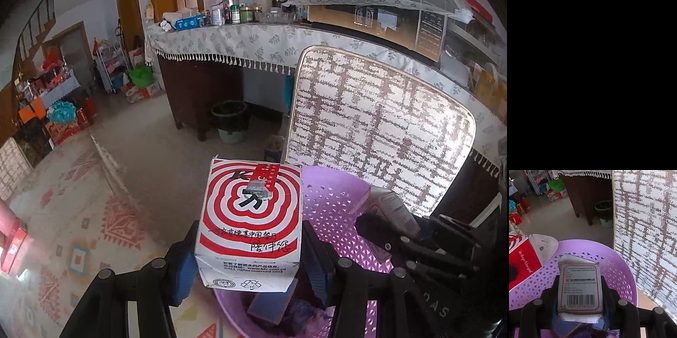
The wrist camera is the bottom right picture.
Operator: Figure out the depth difference between the spot at <653, 284> and the closer small grey barcoded packet at <580, 287>
No need to be exact.
Robot: 29 cm
Operator: Can you estimate how far the spot at <673, 289> is from the small grey barcoded packet at <580, 287>? No need to be exact.
Robot: 35 cm
Operator: The spot at <673, 289> — depth? No need to be exact.
Robot: 31 cm
Operator: Need depth of the spot at <670, 216> from the camera. No need to be exact.
Robot: 23 cm
